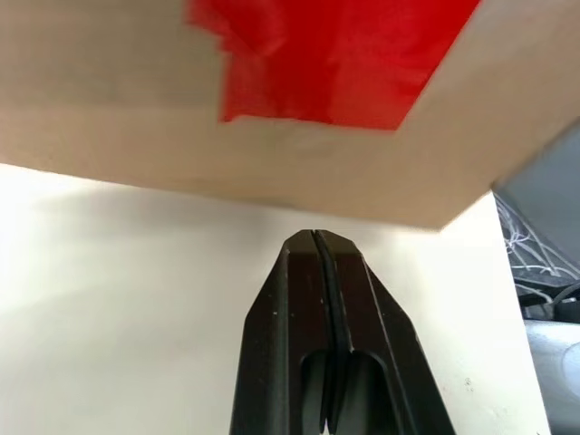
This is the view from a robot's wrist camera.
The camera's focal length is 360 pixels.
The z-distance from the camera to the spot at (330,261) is 8 cm.
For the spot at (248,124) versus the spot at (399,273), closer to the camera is the spot at (248,124).
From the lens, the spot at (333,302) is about 7 cm away.
